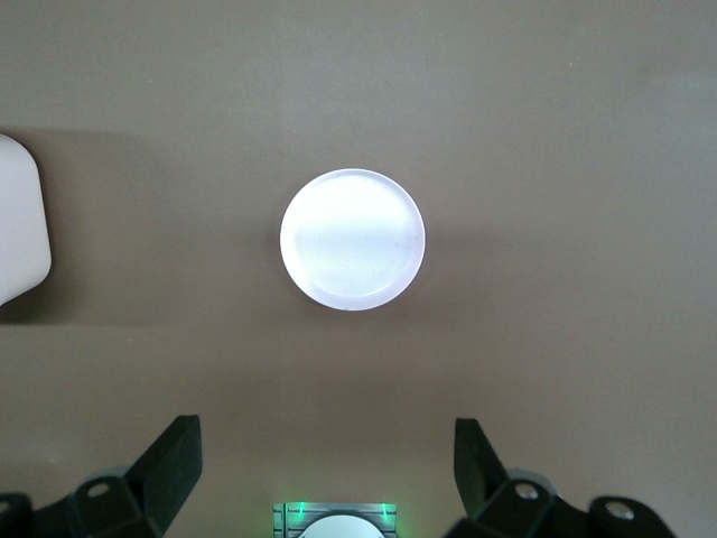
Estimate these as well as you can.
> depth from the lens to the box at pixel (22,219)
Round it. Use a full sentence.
From the lens, the box at pixel (22,219) is about 20in away.
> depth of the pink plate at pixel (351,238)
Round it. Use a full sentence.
From the lens, the pink plate at pixel (351,238) is about 22in away.
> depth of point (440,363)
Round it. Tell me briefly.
From the lens, point (440,363) is about 24in away.
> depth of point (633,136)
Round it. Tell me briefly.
From the lens, point (633,136) is about 21in away.
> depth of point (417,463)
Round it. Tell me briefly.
From the lens, point (417,463) is about 26in away.
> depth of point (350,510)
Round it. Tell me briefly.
From the lens, point (350,510) is about 27in away.
